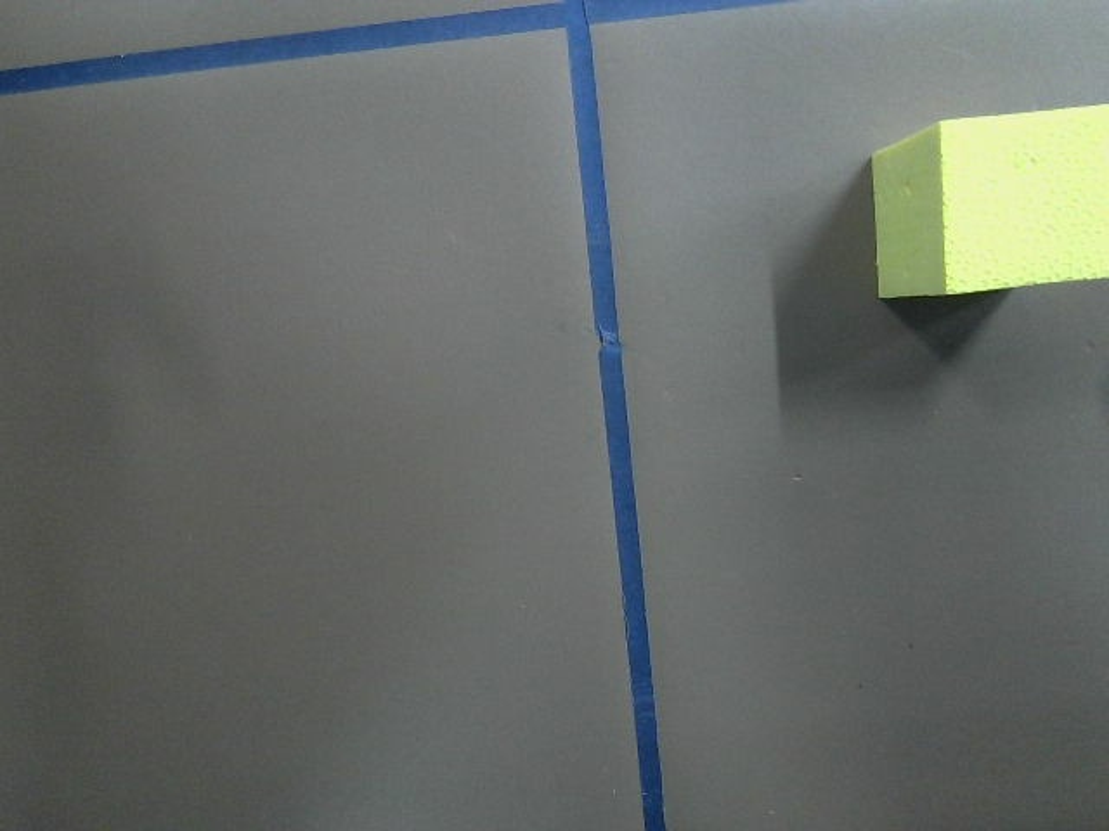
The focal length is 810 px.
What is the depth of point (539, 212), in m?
0.337
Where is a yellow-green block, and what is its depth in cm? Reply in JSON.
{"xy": [995, 199], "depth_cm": 27.6}
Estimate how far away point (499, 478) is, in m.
0.353
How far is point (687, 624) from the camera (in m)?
0.362
